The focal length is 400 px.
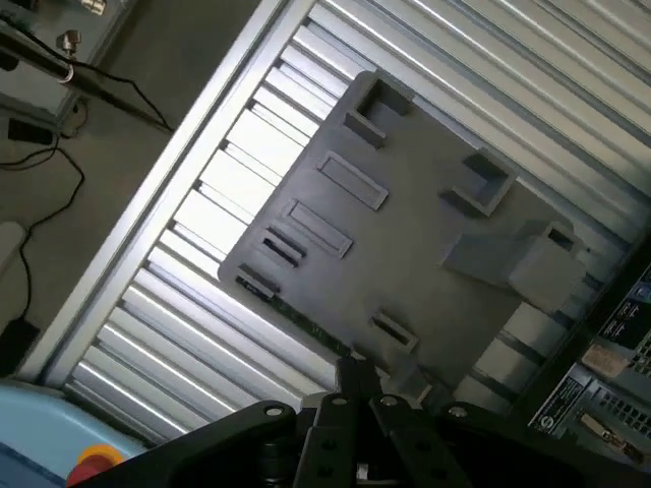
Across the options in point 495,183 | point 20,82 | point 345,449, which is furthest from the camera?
point 20,82

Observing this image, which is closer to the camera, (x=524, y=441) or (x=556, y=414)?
(x=524, y=441)

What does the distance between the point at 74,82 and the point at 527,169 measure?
0.45 meters

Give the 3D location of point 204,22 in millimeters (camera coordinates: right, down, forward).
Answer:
(-343, -646, 1134)

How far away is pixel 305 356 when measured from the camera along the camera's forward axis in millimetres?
337

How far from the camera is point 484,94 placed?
324mm

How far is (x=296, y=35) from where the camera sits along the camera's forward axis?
12.70 inches

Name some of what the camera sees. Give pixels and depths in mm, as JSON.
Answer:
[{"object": "red button", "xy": [93, 464], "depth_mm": 285}, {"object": "case", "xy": [599, 386], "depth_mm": 306}, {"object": "ram stick", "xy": [296, 315], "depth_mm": 316}, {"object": "tray", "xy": [407, 254], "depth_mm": 323}]

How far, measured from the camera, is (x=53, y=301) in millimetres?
1232

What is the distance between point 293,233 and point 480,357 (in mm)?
186

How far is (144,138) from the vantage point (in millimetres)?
1194

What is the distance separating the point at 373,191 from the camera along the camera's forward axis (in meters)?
0.31

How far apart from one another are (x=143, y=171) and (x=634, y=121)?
1.19m

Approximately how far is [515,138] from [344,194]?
0.486 feet

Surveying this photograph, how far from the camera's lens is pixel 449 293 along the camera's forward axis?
1.068 feet

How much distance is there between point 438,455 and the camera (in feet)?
0.26

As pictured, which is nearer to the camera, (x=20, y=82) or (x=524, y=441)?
(x=524, y=441)

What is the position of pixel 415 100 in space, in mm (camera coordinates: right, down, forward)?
(74, -122, 326)
